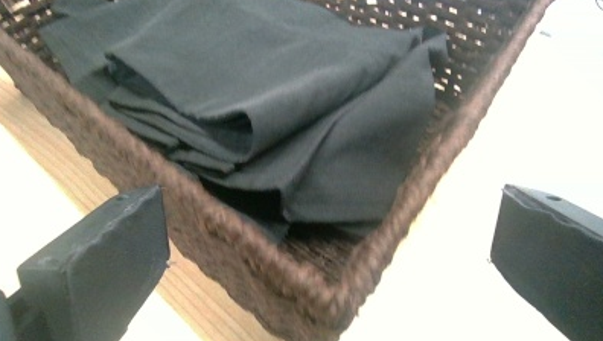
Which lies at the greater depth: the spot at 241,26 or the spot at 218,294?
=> the spot at 241,26
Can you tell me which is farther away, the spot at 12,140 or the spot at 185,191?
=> the spot at 12,140
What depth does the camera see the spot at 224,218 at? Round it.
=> 11 centimeters
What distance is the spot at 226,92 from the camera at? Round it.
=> 26 centimeters
